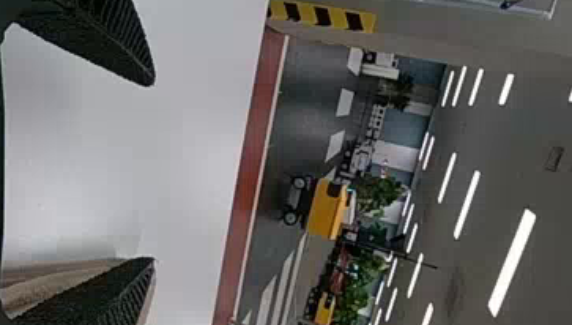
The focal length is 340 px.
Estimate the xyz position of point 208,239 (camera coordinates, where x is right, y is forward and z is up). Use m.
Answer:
(-0.123, 0.544, -0.122)

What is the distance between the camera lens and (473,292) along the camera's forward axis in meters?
4.636

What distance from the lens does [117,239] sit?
0.341 m

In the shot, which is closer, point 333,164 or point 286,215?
point 286,215

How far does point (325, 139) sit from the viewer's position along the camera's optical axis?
20.773 feet

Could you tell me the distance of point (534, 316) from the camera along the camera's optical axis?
9.878ft

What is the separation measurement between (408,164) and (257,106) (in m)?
12.668

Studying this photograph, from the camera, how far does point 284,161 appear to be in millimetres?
4207

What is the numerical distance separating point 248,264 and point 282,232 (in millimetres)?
1179

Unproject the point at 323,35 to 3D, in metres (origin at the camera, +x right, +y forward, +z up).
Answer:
(0.268, 2.432, 0.898)

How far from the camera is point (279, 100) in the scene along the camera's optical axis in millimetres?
3500

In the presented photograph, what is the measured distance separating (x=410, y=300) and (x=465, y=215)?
368.7 centimetres

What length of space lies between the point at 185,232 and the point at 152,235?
7.5 cm

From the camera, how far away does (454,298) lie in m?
5.355

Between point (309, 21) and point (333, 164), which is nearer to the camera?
point (309, 21)

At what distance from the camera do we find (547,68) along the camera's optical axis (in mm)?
1972

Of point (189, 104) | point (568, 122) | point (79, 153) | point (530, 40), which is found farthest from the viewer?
point (568, 122)

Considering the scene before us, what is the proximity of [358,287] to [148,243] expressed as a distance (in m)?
11.909

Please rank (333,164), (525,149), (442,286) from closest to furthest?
(525,149) < (442,286) < (333,164)

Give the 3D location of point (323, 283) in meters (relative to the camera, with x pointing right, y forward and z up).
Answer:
(1.249, 11.176, -3.995)

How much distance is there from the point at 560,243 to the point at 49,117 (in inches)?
149.58

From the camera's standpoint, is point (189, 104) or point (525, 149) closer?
point (189, 104)

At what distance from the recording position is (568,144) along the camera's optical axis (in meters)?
3.261
